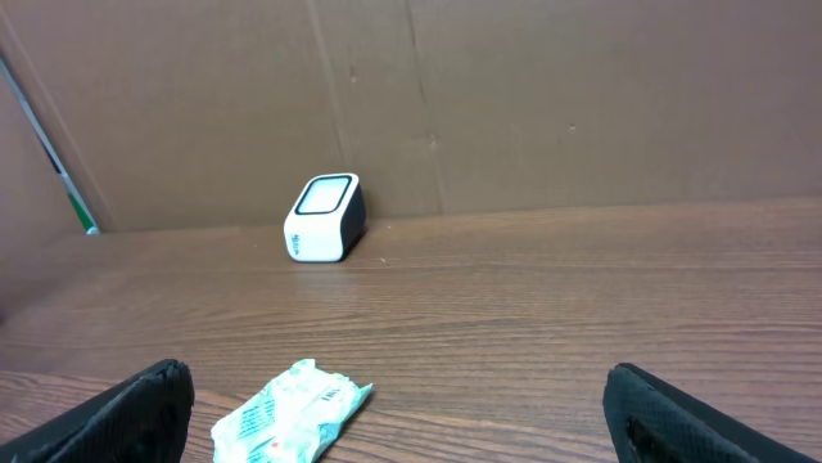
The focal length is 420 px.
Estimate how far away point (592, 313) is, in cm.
38.7
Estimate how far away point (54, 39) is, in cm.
76.4
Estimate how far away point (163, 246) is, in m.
0.767
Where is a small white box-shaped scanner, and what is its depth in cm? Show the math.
Pixel: (324, 226)
Endpoints: (287, 217), (365, 217)
Size in pixels = 365 - 287 = 78 px
True size: about 11.3 cm
Depth = focal length * true size / size in pixels = 420 * 11.3 / 78 = 60.8 cm
